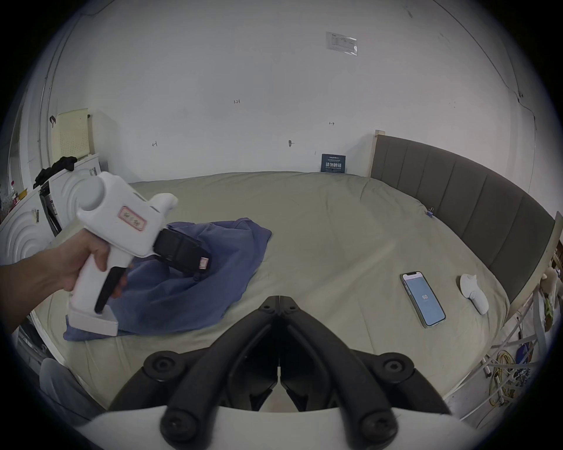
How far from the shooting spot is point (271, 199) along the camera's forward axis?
624mm

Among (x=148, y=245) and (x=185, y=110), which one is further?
(x=185, y=110)

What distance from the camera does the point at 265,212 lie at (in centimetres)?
53.3

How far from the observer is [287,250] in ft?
1.261

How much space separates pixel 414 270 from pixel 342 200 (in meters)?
0.381

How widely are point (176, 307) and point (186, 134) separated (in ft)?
3.582

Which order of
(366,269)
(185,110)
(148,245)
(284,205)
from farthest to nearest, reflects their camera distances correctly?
(185,110) → (284,205) → (366,269) → (148,245)

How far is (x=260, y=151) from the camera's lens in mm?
1001

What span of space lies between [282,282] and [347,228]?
26.3 cm

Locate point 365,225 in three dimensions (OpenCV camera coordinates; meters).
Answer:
(0.257, 0.001, 0.472)

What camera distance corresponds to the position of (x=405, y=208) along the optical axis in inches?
21.85

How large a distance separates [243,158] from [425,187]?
1040 mm

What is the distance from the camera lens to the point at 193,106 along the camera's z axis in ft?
2.597

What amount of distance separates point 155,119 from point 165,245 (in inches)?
47.30

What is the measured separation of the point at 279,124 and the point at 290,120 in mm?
74

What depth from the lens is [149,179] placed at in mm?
1001

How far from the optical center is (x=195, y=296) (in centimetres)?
24.0

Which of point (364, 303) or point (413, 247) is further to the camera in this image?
point (413, 247)

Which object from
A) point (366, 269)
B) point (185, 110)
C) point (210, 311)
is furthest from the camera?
point (185, 110)

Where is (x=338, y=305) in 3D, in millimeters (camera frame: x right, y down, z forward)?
(101, 142, 264)

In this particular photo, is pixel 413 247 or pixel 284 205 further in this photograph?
pixel 284 205

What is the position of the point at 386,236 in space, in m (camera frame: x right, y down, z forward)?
(0.306, 0.032, 0.427)

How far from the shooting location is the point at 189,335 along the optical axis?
20.0 centimetres
